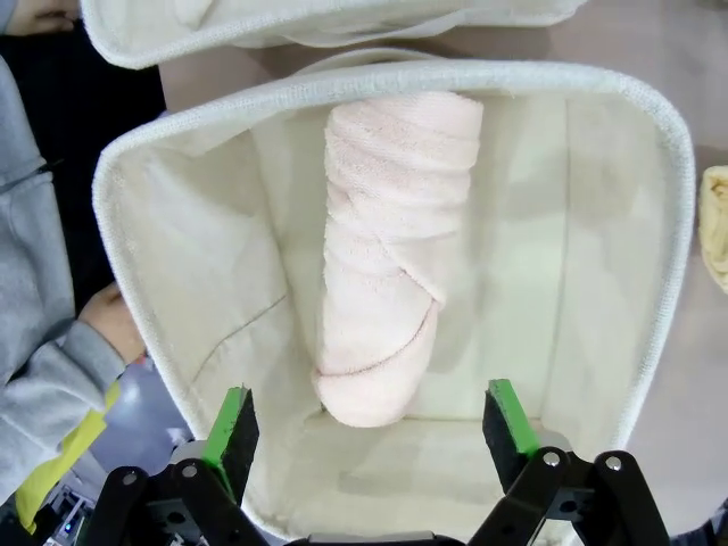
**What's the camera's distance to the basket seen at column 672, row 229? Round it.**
Approximately 11 centimeters.

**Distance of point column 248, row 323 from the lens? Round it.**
Approximately 25 centimeters.

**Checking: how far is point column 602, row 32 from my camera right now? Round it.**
Approximately 18 centimeters.

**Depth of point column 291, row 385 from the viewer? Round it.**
Approximately 31 centimeters.

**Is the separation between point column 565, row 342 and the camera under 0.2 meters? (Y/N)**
N.

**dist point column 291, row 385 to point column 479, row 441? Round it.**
Approximately 16 centimeters.

